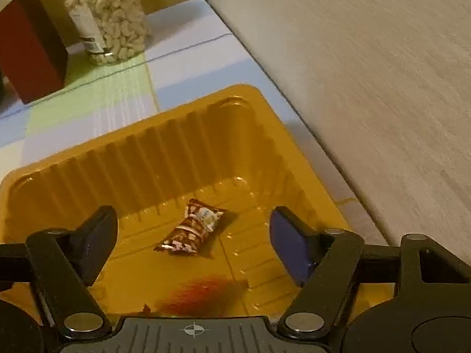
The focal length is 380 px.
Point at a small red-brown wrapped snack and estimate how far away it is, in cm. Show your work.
Pixel: (191, 225)
Opposite edges: (174, 253), (209, 205)
Apparent size = sqrt((209 - 174)^2 + (253 - 205)^2) = 59 px
Real size: about 4.2 cm
Distance from the camera = focal length * real size / apparent size = 380 * 4.2 / 59 = 27.1 cm
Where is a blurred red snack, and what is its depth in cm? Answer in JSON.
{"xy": [199, 293], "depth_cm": 23.3}
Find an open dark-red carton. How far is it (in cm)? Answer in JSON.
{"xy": [21, 44], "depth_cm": 44.3}
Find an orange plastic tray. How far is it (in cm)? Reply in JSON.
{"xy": [134, 138], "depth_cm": 27.4}
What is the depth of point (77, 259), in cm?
9.0
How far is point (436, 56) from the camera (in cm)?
12.5
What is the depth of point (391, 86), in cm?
16.9
